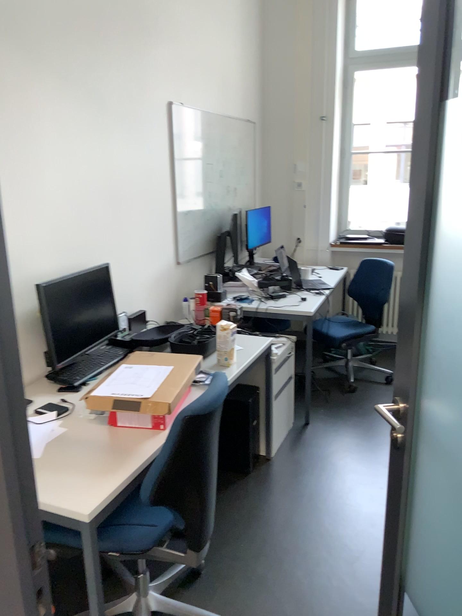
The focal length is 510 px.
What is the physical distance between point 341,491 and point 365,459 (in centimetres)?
36

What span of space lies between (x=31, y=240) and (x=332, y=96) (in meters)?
3.33

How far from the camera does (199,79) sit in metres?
3.46

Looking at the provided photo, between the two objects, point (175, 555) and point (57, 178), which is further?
point (57, 178)

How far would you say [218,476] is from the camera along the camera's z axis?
275 cm

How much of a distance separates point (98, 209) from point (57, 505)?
1569mm

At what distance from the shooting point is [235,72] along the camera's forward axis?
4.02 metres

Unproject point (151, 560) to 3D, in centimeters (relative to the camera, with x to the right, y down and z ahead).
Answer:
(-33, 109, 216)

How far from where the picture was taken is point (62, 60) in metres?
2.25

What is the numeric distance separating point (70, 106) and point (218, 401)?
1548 mm

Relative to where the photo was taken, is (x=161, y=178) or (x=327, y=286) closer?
(x=161, y=178)

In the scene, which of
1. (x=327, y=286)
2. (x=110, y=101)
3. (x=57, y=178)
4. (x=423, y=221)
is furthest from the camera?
(x=327, y=286)

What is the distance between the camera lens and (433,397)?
1209 mm

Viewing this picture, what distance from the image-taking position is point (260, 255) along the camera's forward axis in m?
4.59

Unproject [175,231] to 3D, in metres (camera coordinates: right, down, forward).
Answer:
(-0.35, -0.46, 3.33)

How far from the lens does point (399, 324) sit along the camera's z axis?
1.26 metres

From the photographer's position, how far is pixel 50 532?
1646 millimetres

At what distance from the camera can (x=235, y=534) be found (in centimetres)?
233

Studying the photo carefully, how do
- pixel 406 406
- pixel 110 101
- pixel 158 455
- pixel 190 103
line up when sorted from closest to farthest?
1. pixel 406 406
2. pixel 158 455
3. pixel 110 101
4. pixel 190 103

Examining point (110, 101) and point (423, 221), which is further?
point (110, 101)

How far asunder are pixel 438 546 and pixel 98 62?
7.98 ft

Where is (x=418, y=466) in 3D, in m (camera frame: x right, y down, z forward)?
(0.48, 0.42, 1.29)

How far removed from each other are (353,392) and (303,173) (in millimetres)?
2035
